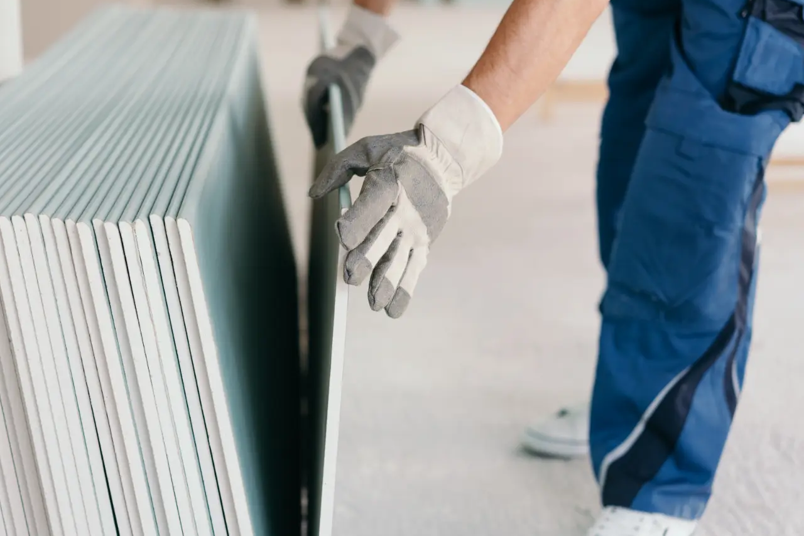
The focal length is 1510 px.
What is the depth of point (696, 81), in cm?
163.2
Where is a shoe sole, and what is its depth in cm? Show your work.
Position in the image: (553, 445)
Edge pixels: (522, 440), (587, 452)
Size in the image = √((587 − 522)² + (452 − 440)²) = 66 px
Physical size ≈ 8.7 cm
Depth = focal length × physical size ÷ size in the image = 1510 × 8.7 ÷ 66 = 199.0 cm
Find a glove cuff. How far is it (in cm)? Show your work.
Position in the image: (461, 137)
Edge pixels: (456, 86), (467, 185)
Size in the image = √((467 − 456)² + (185 − 86)²) = 100 px
Physical size ≈ 9.5 cm
Depth = focal length × physical size ÷ size in the image = 1510 × 9.5 ÷ 100 = 143.4 cm
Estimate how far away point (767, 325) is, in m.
2.461
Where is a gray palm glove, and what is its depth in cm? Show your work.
Position in the image: (409, 193)
Edge pixels: (351, 284), (472, 93)
Size in the image = √((472 − 351)² + (284 − 93)²) = 226 px
Physical size ≈ 21.0 cm
Depth = focal length × physical size ÷ size in the image = 1510 × 21.0 ÷ 226 = 140.3 cm
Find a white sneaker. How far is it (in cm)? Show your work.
Position in the image: (560, 435)
Edge pixels: (522, 447), (587, 423)
Size in the image = √((587 − 522)² + (447 − 423)²) = 69 px
Physical size ≈ 9.0 cm
Depth = focal length × physical size ÷ size in the image = 1510 × 9.0 ÷ 69 = 197.0 cm
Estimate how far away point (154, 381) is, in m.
1.344
